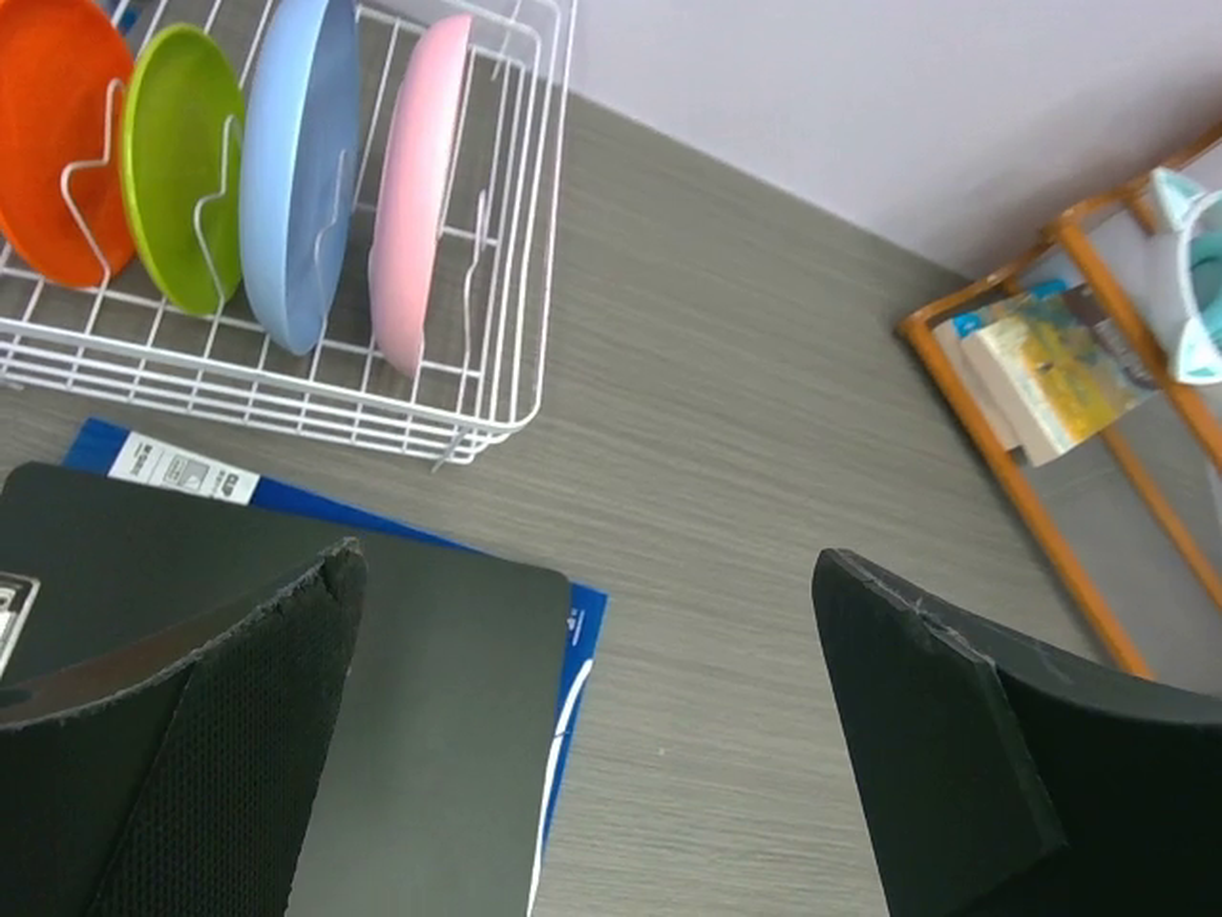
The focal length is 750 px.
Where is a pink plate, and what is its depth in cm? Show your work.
Pixel: (413, 172)
Edges: (382, 186), (443, 195)
Size in the image = sqrt((443 - 382)^2 + (195 - 186)^2) = 62 px
Real size ≈ 2.9 cm
Depth = focal length * real size / size in the image = 750 * 2.9 / 62 = 35.1 cm
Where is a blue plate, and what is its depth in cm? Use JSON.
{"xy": [302, 247], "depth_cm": 40.2}
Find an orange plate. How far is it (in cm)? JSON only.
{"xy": [62, 48], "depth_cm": 38.2}
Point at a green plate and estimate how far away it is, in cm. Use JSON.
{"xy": [184, 94], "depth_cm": 39.2}
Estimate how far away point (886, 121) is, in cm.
63.9
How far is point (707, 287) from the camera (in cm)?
63.0
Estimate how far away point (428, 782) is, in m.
0.406
